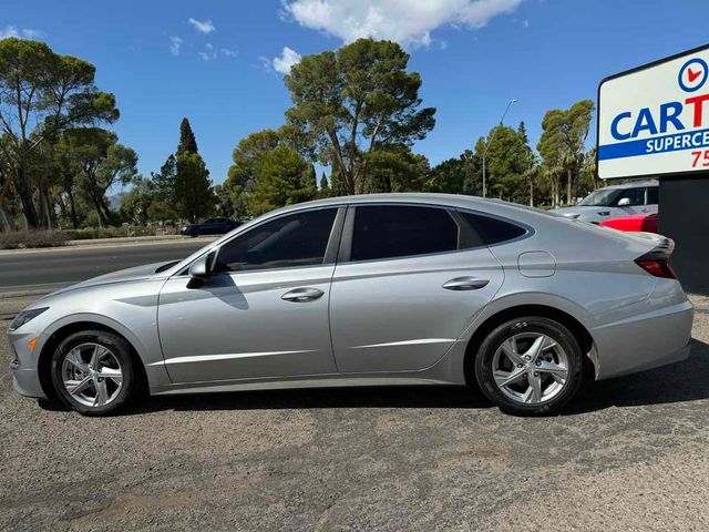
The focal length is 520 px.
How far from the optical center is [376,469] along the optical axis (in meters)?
2.99

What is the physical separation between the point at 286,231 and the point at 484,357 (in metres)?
1.64

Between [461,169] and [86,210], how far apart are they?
166 feet

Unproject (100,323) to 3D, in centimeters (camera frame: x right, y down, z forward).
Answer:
(-181, 41, 369)

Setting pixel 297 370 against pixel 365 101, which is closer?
pixel 297 370

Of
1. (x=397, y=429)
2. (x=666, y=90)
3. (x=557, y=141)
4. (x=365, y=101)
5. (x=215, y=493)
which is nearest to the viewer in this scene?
(x=215, y=493)

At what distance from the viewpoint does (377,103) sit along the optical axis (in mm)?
39188

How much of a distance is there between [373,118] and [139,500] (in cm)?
4044

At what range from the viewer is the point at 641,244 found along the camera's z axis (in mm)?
3666

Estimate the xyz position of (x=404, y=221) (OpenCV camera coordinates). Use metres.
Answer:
(0.36, -0.32, 3.71)

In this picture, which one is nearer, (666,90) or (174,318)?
(174,318)

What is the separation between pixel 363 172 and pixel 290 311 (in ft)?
130

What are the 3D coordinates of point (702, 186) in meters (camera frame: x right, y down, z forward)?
(4.67, -1.06, 6.95)

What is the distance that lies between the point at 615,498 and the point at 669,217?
19.4ft

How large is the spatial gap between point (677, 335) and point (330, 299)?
93.0 inches

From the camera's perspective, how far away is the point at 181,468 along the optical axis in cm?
311

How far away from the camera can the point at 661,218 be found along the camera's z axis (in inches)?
290

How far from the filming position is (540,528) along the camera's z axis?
7.88 ft

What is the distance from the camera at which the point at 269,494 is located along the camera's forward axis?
9.13ft

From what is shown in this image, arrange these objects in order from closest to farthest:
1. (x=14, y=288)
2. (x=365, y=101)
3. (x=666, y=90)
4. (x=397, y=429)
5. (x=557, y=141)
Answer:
(x=397, y=429), (x=666, y=90), (x=14, y=288), (x=365, y=101), (x=557, y=141)

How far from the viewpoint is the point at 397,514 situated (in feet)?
8.38

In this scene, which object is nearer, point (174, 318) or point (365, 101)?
point (174, 318)

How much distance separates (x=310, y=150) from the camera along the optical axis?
41.8 metres
